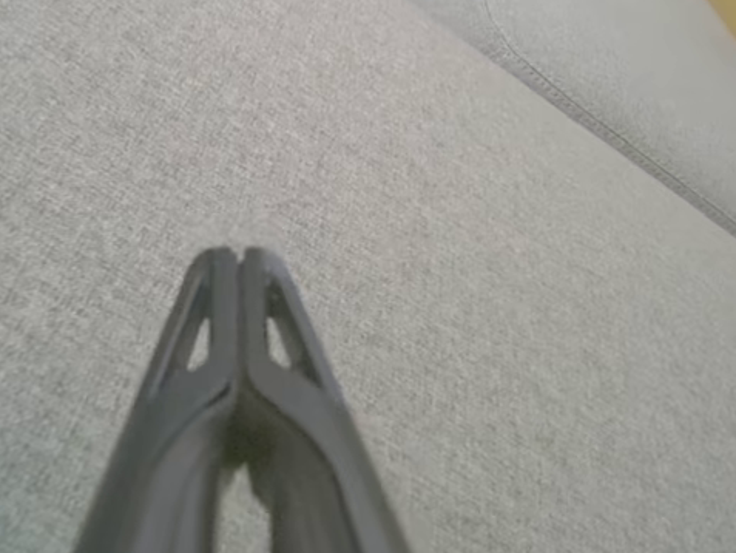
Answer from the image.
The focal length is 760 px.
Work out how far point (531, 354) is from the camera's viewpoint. 23.0 cm
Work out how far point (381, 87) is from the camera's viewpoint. 27.7 cm
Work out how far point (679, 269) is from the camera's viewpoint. 34.6 cm
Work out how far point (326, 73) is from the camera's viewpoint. 25.8 cm
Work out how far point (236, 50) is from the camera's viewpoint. 23.0 cm
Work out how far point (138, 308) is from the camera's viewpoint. 15.0 cm
